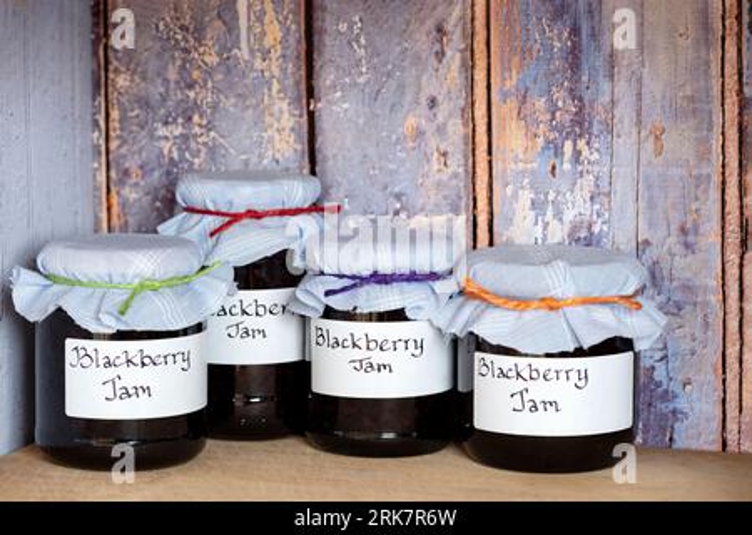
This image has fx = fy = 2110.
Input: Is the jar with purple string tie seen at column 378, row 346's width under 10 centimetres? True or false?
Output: true
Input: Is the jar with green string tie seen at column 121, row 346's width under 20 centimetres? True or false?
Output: true
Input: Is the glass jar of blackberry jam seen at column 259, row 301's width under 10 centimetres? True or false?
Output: true
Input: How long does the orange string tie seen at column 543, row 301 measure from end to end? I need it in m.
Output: 0.082 metres
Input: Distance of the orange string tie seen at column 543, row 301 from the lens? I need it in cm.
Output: 96.5 centimetres
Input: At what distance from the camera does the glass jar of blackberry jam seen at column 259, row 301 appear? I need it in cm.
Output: 103.9 centimetres
